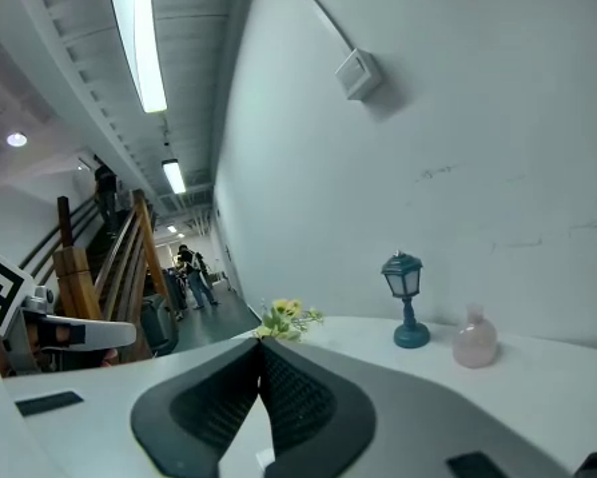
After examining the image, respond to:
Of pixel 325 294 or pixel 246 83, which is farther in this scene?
pixel 246 83

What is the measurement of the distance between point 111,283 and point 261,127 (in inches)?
65.92

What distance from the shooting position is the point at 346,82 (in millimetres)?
403

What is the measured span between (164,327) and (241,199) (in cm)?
180.5

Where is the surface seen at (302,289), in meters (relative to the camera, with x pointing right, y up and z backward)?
(0.024, -0.261, -1.042)

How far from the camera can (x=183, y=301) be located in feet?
10.916

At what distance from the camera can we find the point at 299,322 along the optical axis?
1.388 ft

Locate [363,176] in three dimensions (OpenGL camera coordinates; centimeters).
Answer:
(17.4, 16.1, -51.5)

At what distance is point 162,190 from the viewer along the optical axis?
325.8cm

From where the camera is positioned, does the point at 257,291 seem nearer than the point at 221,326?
Yes

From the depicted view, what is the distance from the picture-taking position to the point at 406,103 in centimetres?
35.0

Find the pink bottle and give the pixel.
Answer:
(476,339)

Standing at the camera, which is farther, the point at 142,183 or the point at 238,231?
the point at 142,183

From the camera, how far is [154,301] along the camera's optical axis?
1957mm

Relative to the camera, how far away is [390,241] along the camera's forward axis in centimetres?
49.7

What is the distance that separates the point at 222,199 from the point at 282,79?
227.8 cm

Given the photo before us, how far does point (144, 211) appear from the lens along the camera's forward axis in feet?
8.208

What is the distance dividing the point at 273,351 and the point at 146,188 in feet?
11.911
